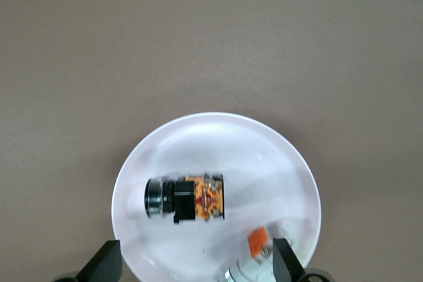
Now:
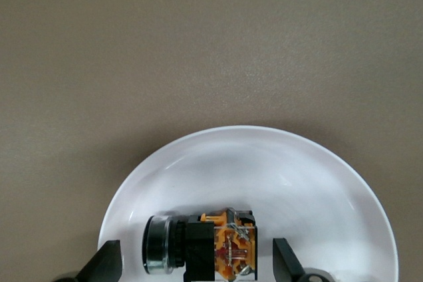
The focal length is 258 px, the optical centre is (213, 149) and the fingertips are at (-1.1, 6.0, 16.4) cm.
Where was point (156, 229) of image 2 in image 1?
[154, 187]
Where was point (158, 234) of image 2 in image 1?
[155, 190]
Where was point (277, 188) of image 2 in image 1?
[240, 158]
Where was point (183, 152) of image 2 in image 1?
[172, 133]
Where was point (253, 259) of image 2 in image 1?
[221, 204]
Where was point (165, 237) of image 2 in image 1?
[160, 192]
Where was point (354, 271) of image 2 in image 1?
[295, 217]
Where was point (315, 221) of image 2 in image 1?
[268, 183]
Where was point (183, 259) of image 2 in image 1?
[173, 207]
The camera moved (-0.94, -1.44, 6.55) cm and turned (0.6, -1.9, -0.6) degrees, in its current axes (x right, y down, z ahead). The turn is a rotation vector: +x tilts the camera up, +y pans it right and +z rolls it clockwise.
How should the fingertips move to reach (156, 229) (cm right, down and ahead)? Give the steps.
In image 1: (154, 187)
Lens distortion: small
Corrected for the turn = (154, 187) rotated by (-0.6, 1.9, 0.6) degrees = (162, 189)
Disparity in y = 189 - 229 = -40 px
Pixels from centre = 189 - 149 = 40 px
Depth = (focal length * move down - pixels from centre * move ahead) / disparity = (258 * (-1.44) - 40 * 6.55) / (-40) = (-371.52 - 262) / (-40) = -633.52 / (-40) = 15.8 cm
Right of the camera = (x - centre x) * depth / focal length = (156 - 213) * 15.8 / 258 = -3.5 cm
Down from the camera = (y - centre y) * depth / focal length = (229 - 149) * 15.8 / 258 = 4.9 cm
From the fingertips = (right, down, depth) - fingertips = (-3.5, 4.9, 15.8) - (-1.1, 6.0, 16.4) = (-2.4, -1.1, -0.6) cm
Would closing now pinch that exact spot? maybe
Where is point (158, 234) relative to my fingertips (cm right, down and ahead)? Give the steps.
In image 1: (155, 190)
Lens distortion: small
Corrected for the turn = (155, 190) rotated by (-0.6, 1.9, 0.6) degrees = (163, 192)
Disparity in y = 192 - 234 = -42 px
Pixels from centre = 192 - 149 = 43 px
Depth = (focal length * move down - pixels from centre * move ahead) / disparity = (258 * (-1.44) - 43 * 6.55) / (-42) = (-371.52 - 281.65) / (-42) = -653.17 / (-42) = 15.6 cm
Right of the camera = (x - centre x) * depth / focal length = (158 - 213) * 15.6 / 258 = -3.3 cm
Down from the camera = (y - centre y) * depth / focal length = (234 - 149) * 15.6 / 258 = 5.1 cm
From the fingertips = (right, down, depth) - fingertips = (-3.3, 5.1, 15.6) - (-1.1, 6.0, 16.4) = (-2.2, -0.9, -0.8) cm
Would closing now pinch that exact spot? maybe
